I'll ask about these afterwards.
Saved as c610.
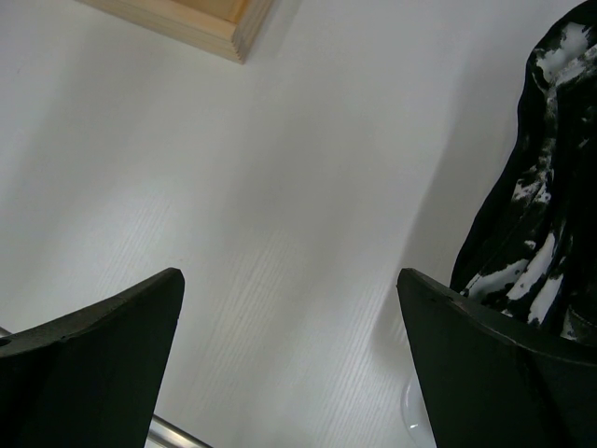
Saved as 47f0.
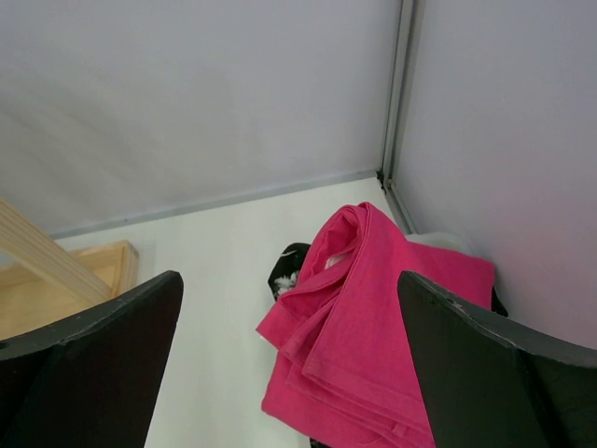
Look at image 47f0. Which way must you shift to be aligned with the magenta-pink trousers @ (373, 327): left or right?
right
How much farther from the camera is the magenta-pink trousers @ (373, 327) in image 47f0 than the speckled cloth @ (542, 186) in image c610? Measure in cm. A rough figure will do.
12 cm
